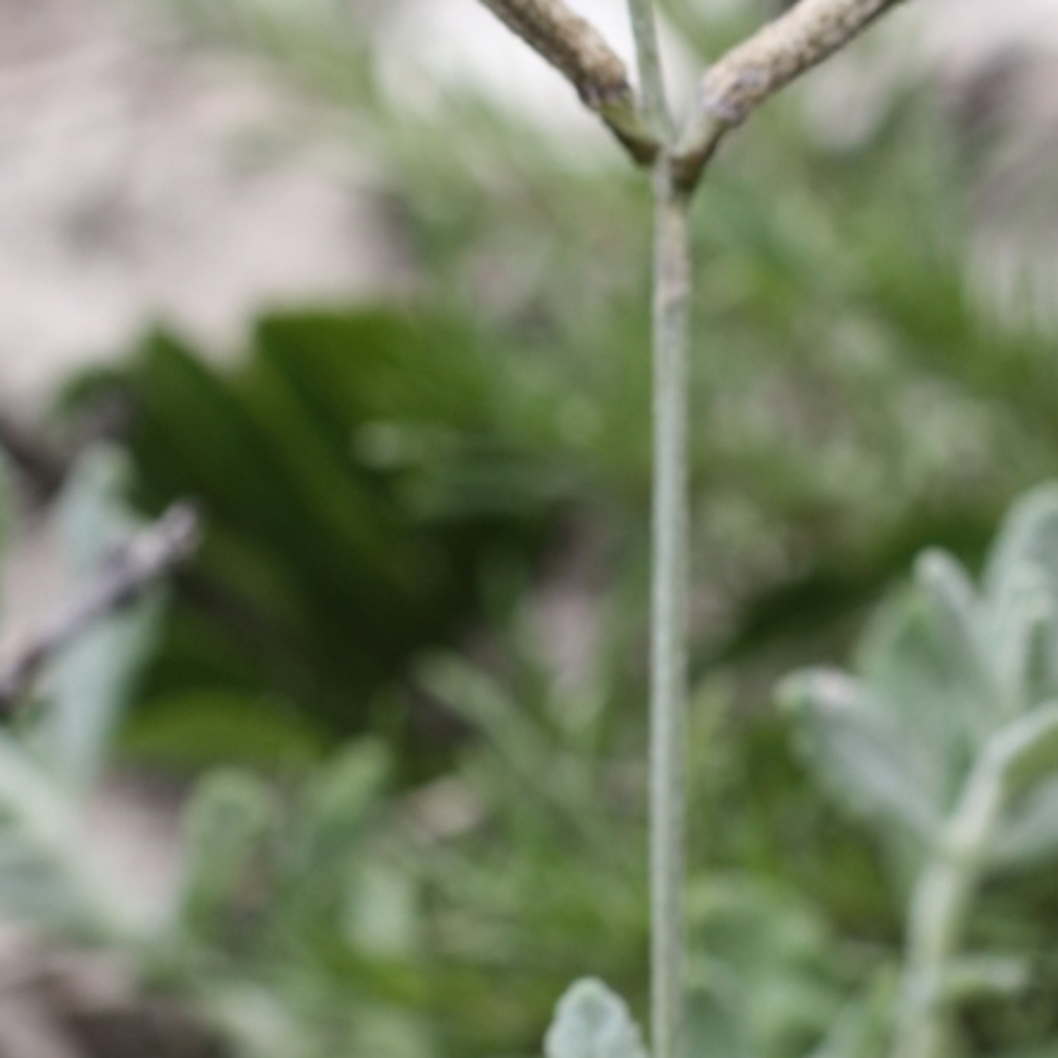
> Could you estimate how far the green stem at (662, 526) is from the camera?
148 mm
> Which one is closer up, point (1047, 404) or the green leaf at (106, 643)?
the green leaf at (106, 643)
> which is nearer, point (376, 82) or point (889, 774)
point (889, 774)
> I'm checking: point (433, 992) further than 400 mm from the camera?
no
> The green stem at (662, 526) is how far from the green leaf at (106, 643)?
103 mm
